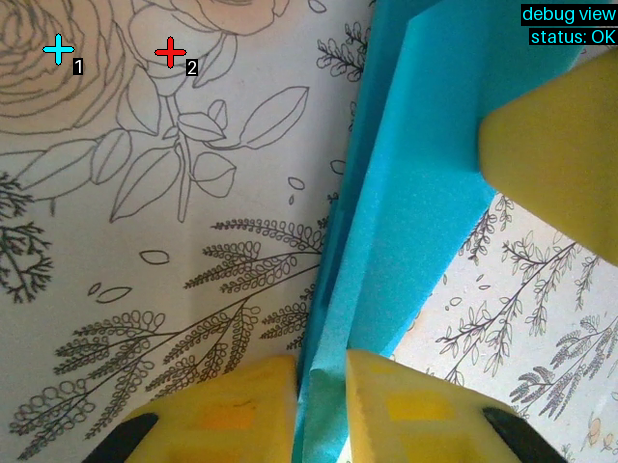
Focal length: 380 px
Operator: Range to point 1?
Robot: 0.064 m
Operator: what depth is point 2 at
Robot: 0.072 m
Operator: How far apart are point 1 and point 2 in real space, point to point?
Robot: 0.018 m
